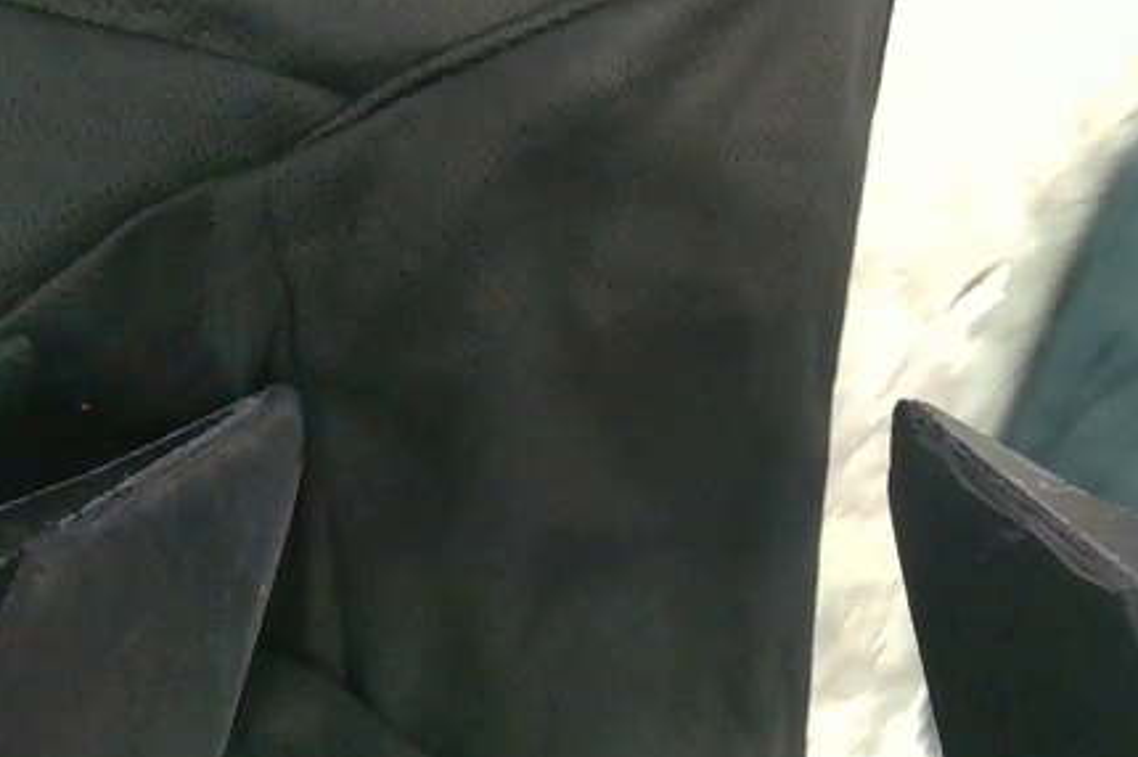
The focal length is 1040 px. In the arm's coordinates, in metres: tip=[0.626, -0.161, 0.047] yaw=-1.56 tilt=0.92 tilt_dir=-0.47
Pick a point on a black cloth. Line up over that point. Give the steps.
Black cloth: pixel (271, 141)
Going straight down, the gripper lands at: (534, 397)
Gap right in the picture ≈ -0.041 m
Gap up in the picture ≈ 0.038 m
Picture right, in the arm's axes = (cos(yaw), sin(yaw)) = (cos(-1.56), sin(-1.56)) = (0.011, -1.000)
Picture up, in the arm's axes = (-sin(yaw), cos(yaw)) = (1.000, 0.011)
Move = gap right × picture right + gap up × picture up = -0.041 × (0.011, -1.000) + 0.038 × (1.000, 0.011) = (0.038, 0.041) m
New position = tip + move = (0.626, -0.161) + (0.038, 0.041) = (0.664, -0.120) m
Distance to move = √(0.038² + 0.041²) = 0.056 m
Lined up to begin with (within 0.02 m)? 0.056 ≥ 0.02, so no
